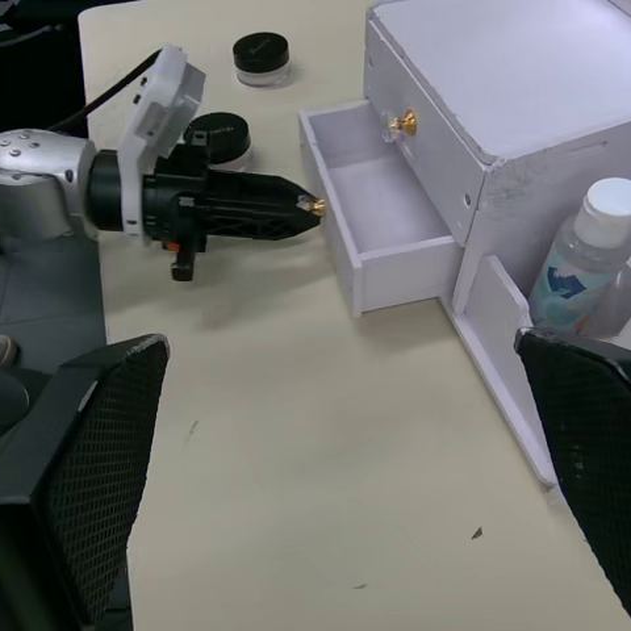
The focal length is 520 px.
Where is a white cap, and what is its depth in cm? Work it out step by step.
Pixel: (614, 207)
Opposite edges: (594, 246), (626, 180)
Size in pixels = √((626 − 594)² + (246 − 180)²) = 73 px
Physical size ≈ 2.8 cm
Depth = focal length × physical size / size in pixels = 520 × 2.8 / 73 = 19.9 cm
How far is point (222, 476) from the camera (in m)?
0.260
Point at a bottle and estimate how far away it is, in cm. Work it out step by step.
Pixel: (590, 249)
Opposite edges: (557, 235), (617, 274)
Size in pixels = √((617 − 557)² + (274 − 235)²) = 72 px
Physical size ≈ 2.9 cm
Depth = focal length × physical size / size in pixels = 520 × 2.9 / 72 = 20.9 cm
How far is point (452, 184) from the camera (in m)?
0.254
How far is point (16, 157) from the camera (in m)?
0.292
